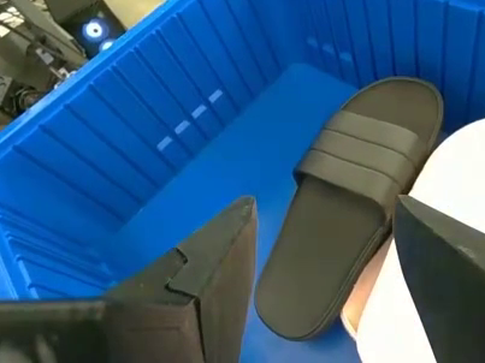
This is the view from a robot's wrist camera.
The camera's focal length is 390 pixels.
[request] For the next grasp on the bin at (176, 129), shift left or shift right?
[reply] left
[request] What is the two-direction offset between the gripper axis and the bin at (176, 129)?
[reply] Left 0.171 metres, down 0.108 metres.
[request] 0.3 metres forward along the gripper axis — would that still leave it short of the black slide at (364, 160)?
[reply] No.
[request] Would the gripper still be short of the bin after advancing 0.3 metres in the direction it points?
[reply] Yes.
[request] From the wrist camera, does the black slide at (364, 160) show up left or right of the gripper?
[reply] right
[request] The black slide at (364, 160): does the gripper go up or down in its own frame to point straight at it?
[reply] Down.
